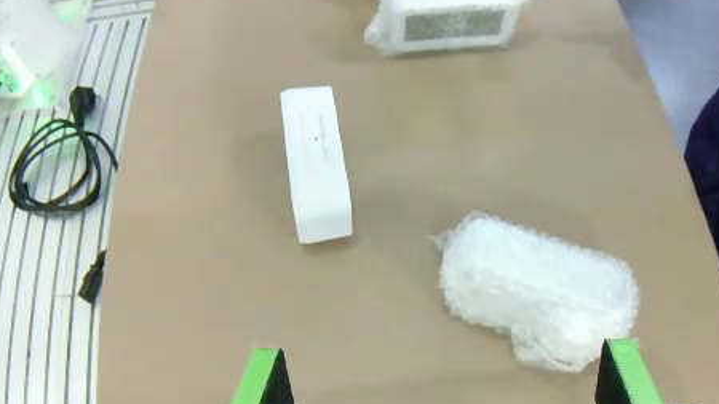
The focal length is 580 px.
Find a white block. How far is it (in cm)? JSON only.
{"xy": [318, 182], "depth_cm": 46.7}
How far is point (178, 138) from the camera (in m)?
0.561
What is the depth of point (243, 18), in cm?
64.8
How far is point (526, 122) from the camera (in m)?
0.603
